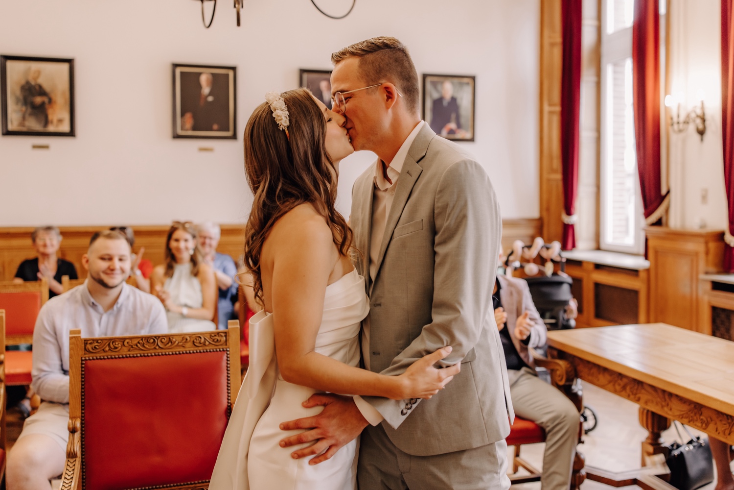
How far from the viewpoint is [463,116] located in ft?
23.3

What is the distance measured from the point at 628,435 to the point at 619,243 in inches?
131

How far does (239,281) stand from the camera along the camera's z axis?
69.9 inches

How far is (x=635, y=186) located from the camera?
6.68m

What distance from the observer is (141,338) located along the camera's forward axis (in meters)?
2.20

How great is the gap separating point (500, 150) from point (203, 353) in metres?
5.82

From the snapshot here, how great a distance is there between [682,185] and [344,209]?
11.5ft

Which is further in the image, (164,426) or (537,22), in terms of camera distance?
(537,22)

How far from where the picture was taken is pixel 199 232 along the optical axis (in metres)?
5.50

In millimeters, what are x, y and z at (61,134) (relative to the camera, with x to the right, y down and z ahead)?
(-3167, -1149, 6051)

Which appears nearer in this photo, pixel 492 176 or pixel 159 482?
pixel 159 482

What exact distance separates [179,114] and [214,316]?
105 inches

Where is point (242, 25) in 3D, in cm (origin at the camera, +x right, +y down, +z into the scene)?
(-137, -243, 647)

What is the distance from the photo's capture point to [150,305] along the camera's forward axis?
3156 millimetres

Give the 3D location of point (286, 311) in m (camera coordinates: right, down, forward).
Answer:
(-0.19, 0.16, 1.42)

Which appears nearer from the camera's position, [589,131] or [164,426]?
[164,426]

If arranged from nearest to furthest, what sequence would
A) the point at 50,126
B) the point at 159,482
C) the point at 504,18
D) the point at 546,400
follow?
the point at 159,482 → the point at 546,400 → the point at 50,126 → the point at 504,18

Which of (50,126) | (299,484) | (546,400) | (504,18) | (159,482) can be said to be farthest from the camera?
(504,18)

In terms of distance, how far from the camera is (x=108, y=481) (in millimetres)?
2088

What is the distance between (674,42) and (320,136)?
521 cm

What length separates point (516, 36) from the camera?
23.9ft

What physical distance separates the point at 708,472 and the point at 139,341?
2.98 metres

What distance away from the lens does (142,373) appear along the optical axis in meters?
2.16
